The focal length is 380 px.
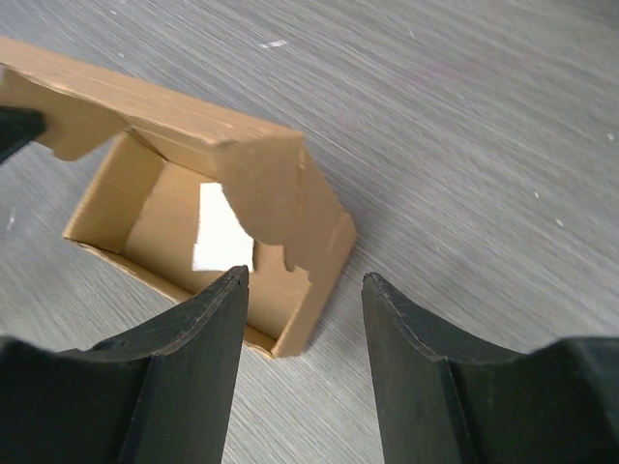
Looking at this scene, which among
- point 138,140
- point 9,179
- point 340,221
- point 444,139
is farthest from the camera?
point 9,179

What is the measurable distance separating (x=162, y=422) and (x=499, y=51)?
30.2cm

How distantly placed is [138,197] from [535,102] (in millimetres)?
301

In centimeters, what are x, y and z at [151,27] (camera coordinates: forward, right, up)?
(36.1, -15.4, 19.6)

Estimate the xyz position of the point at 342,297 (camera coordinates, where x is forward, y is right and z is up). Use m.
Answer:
(0.257, 0.022, -0.044)

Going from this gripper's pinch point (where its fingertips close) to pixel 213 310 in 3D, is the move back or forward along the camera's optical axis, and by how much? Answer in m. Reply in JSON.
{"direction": "back", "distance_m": 0.051}

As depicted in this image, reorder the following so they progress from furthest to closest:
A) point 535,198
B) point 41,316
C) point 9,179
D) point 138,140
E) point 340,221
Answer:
point 9,179, point 41,316, point 138,140, point 535,198, point 340,221

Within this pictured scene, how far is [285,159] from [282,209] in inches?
0.84

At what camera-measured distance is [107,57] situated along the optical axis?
1.206 feet

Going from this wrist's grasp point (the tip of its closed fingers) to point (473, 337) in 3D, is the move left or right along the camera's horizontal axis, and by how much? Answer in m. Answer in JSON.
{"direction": "right", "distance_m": 0.038}

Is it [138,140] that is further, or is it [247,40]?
[247,40]

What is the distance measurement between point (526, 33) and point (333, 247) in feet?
0.683

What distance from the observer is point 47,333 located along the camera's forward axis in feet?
1.032

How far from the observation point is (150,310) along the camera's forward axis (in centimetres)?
29.4

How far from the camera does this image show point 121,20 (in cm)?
37.4

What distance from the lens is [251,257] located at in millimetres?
278

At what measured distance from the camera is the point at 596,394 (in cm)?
3.3

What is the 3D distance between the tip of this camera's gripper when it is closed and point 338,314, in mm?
115

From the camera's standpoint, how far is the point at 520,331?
0.738 feet

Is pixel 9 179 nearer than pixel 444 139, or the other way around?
pixel 444 139

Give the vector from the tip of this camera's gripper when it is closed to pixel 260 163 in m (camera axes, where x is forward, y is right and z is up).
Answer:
(-0.029, -0.013, 0.039)

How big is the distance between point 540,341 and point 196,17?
37.9cm

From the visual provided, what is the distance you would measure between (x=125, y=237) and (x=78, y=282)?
0.060 m

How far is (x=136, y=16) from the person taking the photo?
14.54 inches

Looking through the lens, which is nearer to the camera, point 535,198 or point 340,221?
point 340,221

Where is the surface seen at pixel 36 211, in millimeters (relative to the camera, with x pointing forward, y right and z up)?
(348, -255, 19)

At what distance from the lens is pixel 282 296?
26.7 centimetres
